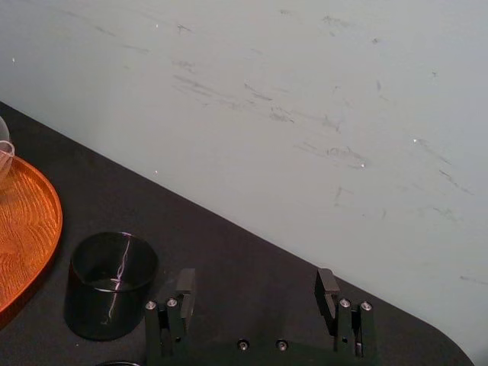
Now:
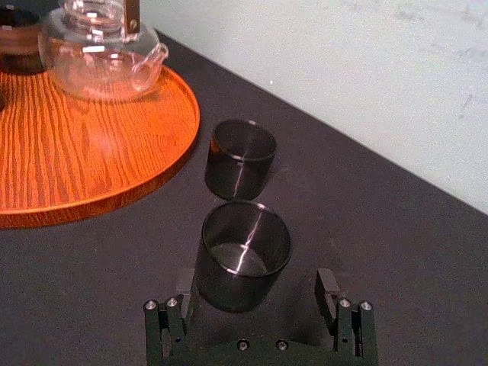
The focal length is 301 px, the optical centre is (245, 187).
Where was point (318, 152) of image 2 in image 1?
[209, 249]
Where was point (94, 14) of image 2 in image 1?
out of view
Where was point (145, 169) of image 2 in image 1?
out of view
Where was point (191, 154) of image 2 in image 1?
[48, 276]
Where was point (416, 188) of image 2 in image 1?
[310, 276]
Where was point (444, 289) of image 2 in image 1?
out of view
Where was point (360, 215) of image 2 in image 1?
[260, 322]
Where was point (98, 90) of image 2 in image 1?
out of view
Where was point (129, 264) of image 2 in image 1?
out of view
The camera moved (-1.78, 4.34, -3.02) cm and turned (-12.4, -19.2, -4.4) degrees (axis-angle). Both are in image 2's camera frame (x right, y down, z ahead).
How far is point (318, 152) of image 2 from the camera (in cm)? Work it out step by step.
Same point in image 1: (209, 249)
Lens distortion: small
Without the rotation = (209, 249) rotated by (12.4, 19.2, 4.4) degrees = (309, 184)
Parallax in y = 184 - 152 = 32 px
Pixels from centre = 184 - 187 = -3 px
Depth = (focal length * move down - pixels from centre * move ahead) / parallax = (301 * 4.34 - (-3) * (-3.02)) / 32 = (1306.34 - 9.06) / 32 = 1297.28 / 32 = 40.5 cm
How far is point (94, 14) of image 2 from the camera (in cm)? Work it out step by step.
Same point in image 1: out of view, so can't triangulate
Estimated depth: about 33.0 cm
